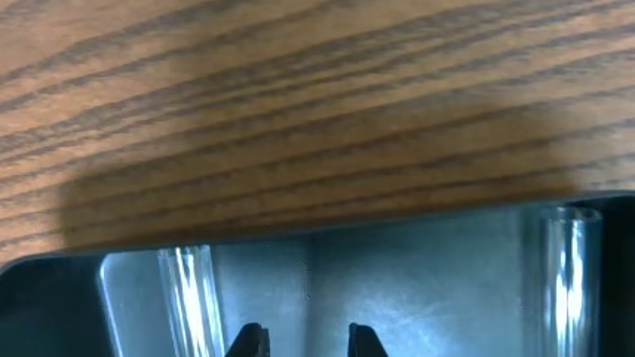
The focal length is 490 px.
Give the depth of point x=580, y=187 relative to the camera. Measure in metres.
0.147 m
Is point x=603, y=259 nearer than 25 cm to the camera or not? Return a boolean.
true
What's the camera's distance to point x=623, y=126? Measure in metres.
0.144 m
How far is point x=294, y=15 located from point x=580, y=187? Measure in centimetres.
10.1 cm
